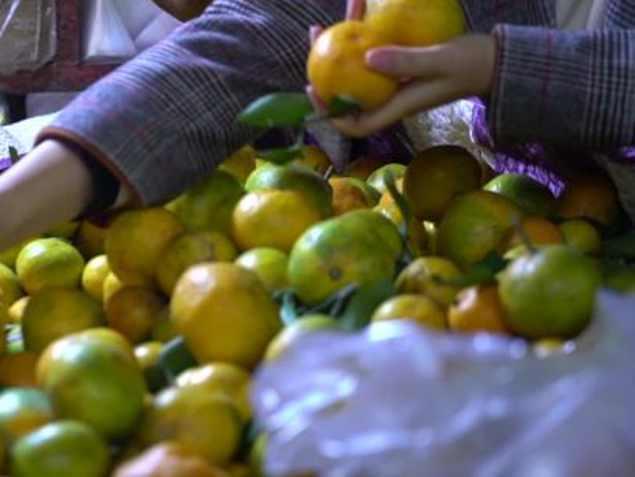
Which object, the ripe yellow orange near 224,314 or the spot at pixel 281,8, has more distance to the camera? spot at pixel 281,8
Distance of the green leaf near 278,111 from the lens, in feet? Leave out the unit. 5.2
Looking at this photo, what's the depth of the spot at pixel 219,145, in feet? Leave out the unit. 5.6
How far back from the lens is the spot at pixel 2,224, in feet? Leave out the unit. 5.1
What distance separates the green leaf near 278,111 from the ripe yellow orange near 224,314, in feet? Leave out the unit. 0.6
What's the camera depth reading for the spot at pixel 624,190, in feet? Leave out the unit. 5.7
